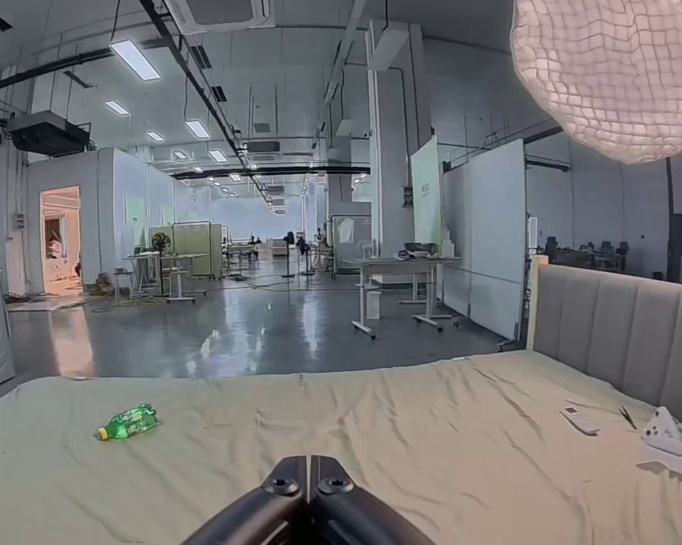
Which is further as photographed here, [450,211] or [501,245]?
[450,211]

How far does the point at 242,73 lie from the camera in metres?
7.163

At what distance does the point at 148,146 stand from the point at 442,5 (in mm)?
6645

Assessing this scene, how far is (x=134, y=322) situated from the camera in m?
4.069

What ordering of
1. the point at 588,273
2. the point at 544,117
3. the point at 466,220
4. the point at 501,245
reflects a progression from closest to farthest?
the point at 588,273, the point at 501,245, the point at 466,220, the point at 544,117

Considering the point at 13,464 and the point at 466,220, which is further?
the point at 466,220

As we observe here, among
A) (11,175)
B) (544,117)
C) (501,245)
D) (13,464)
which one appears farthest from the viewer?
(544,117)

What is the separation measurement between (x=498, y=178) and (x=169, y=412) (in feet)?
10.823

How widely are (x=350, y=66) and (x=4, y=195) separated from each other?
740.7 cm

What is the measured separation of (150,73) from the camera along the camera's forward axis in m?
4.173

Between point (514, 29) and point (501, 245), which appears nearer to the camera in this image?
point (514, 29)

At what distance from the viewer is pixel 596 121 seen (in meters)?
1.128

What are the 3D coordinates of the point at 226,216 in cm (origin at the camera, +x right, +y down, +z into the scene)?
(-240.0, -122.1, 742.9)

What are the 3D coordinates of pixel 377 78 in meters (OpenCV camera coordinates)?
(0.715, -3.577, 6.130)

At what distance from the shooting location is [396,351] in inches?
118.33

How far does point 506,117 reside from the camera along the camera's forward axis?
775.4cm

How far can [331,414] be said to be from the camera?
0.897 m

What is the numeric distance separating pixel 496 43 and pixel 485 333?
6269mm

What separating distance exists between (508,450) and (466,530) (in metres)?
0.279

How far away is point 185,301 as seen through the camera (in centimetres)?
542.0

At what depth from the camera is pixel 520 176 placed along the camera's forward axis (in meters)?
2.823

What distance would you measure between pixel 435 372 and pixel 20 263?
7.902m

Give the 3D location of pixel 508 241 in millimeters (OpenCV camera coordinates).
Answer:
(1510, -293, 3089)
